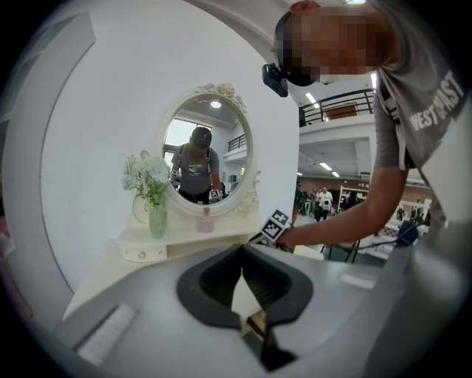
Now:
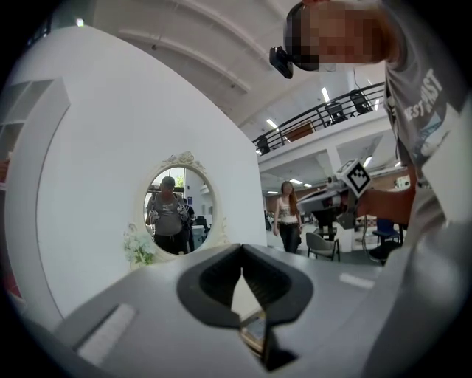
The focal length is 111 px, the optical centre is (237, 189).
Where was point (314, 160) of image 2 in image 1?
[352, 147]
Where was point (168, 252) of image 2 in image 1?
[184, 197]
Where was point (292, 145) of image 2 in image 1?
[332, 124]
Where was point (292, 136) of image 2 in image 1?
[333, 114]
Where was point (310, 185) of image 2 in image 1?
[338, 175]
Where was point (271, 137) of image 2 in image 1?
[310, 111]
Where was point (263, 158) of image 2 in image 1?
[297, 132]
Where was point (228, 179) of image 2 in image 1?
[268, 129]
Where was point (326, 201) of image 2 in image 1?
moved
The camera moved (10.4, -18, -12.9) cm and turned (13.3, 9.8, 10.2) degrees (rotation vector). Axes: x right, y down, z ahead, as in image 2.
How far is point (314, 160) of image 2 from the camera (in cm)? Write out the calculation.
Match in image 1: (352, 147)
Lens distortion: too large to triangulate
Depth by eye ≈ 312.1 cm
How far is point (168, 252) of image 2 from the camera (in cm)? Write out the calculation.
Match in image 1: (184, 197)
Lens distortion: too large to triangulate
Depth by eye ≈ 53.8 cm
